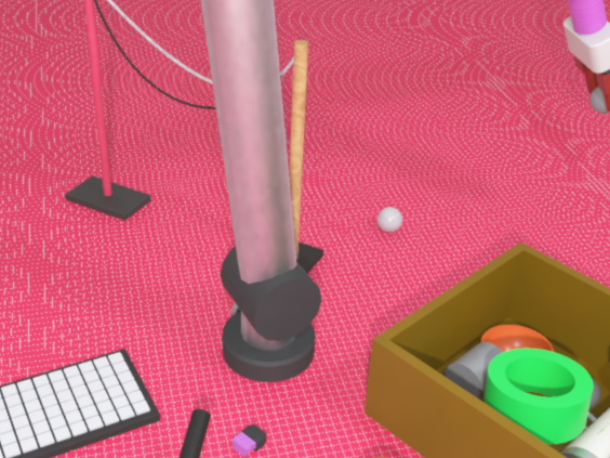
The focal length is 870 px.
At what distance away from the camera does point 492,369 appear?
0.975 meters

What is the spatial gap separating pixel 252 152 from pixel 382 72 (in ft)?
3.456

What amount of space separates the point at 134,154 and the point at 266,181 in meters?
0.678

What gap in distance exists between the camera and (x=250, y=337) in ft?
3.627

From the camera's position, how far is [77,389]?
1.060 m

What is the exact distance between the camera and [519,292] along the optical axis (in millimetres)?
1200

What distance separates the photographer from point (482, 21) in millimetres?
2217

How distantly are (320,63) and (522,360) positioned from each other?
3.628ft

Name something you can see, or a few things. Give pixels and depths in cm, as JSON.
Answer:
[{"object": "plug", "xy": [249, 440], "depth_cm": 100.5}, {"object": "ball", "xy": [389, 219], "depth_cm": 137.8}]

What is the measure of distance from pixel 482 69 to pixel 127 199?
0.928 meters

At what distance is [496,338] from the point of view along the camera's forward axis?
1165mm

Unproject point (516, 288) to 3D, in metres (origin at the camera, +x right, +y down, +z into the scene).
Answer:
(0.291, 0.082, 1.201)

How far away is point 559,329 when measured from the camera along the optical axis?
1172 mm

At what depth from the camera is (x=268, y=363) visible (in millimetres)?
1088

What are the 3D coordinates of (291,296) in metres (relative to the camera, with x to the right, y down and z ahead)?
(-0.016, 0.081, 1.048)
